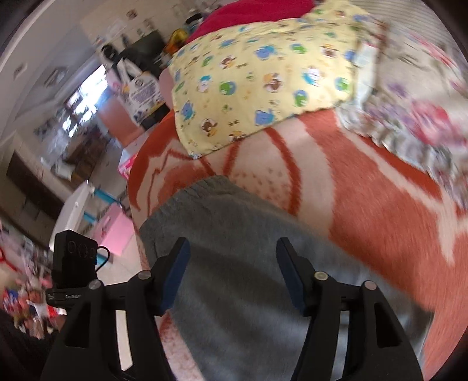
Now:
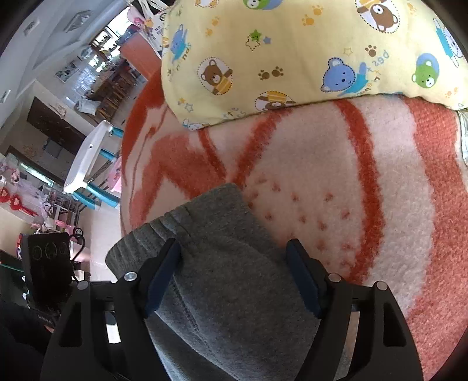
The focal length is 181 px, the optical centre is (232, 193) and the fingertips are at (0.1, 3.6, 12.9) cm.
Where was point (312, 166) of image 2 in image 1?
[259, 160]
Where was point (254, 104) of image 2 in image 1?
[228, 138]
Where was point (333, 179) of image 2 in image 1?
[270, 162]
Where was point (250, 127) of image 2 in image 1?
[227, 150]
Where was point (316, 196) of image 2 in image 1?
[265, 172]
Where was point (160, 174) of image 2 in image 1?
[174, 189]
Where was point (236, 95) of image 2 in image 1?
[219, 136]
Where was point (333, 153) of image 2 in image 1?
[268, 151]
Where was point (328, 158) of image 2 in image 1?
[266, 154]
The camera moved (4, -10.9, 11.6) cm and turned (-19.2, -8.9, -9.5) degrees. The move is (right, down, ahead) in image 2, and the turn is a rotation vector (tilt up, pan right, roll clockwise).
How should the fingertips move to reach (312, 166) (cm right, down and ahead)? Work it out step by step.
Match in image 1: (259, 160)
Lens distortion: small
Without the rotation = (259, 160) rotated by (19.2, 8.9, 9.5) degrees = (306, 96)
Shift in y = 96 - 166 = -70 px
Pixels from centre = 96 - 193 = -97 px
Depth = (focal length * move down - pixels from centre * move ahead) / shift = (181 * (-10.9) - (-97) * 11.6) / (-70) = (-1972.9 - (-1125.2)) / (-70) = -847.7 / (-70) = 12.1 cm
Right of the camera: about 5.8 cm
Down from the camera: about -1.9 cm
Offset = (right, down, depth) - fingertips = (5.8, -1.9, 12.1) - (0.1, 3.6, 12.9) = (5.7, -5.5, -0.8) cm
Between the fingers? no
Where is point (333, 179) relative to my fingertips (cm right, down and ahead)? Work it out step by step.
Match in image 1: (270, 162)
Lens distortion: large, but it mostly cancels out here
Without the rotation = (270, 162) rotated by (19.2, 8.9, 9.5) degrees = (319, 101)
Shift in y = 101 - 179 = -78 px
Pixels from centre = 101 - 193 = -92 px
Depth = (focal length * move down - pixels from centre * move ahead) / shift = (181 * (-10.9) - (-92) * 11.6) / (-78) = (-1972.9 - (-1067.2)) / (-78) = -905.7 / (-78) = 11.6 cm
Right of the camera: about 7.3 cm
Down from the camera: about -1.0 cm
Offset = (right, down, depth) - fingertips = (7.3, -1.0, 11.6) - (0.1, 3.6, 12.9) = (7.2, -4.6, -1.3) cm
Between the fingers? no
